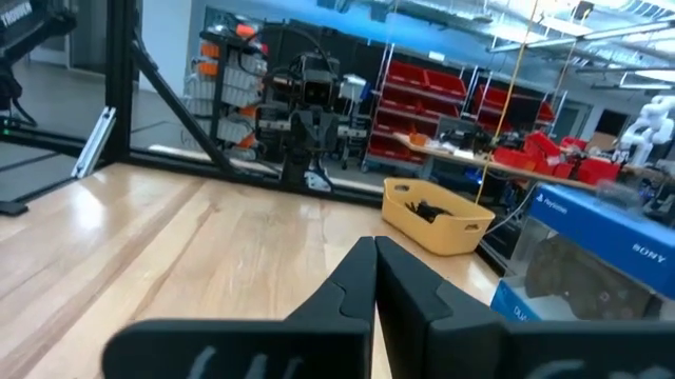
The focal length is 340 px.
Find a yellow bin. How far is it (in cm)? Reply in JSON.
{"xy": [448, 237], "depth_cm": 56.9}
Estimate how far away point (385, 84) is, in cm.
426.5
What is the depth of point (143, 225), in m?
0.46
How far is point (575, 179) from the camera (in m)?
2.67
